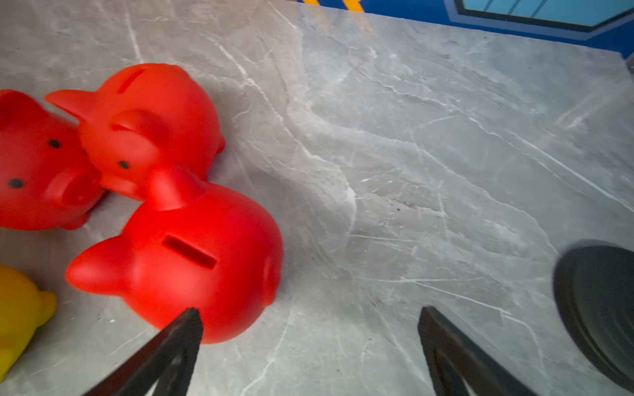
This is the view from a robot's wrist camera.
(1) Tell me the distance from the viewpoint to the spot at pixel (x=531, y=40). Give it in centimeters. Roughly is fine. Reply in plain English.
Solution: In this image, the depth of the spot at pixel (x=531, y=40) is roughly 36 cm.
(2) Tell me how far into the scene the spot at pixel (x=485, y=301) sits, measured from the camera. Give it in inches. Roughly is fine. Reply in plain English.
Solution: Measured from the camera, the spot at pixel (x=485, y=301) is 8 in away.
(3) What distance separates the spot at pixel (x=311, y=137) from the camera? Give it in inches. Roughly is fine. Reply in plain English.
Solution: Along the camera's viewing axis, the spot at pixel (x=311, y=137) is 11 in out.
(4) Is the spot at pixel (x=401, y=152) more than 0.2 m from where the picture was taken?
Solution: yes
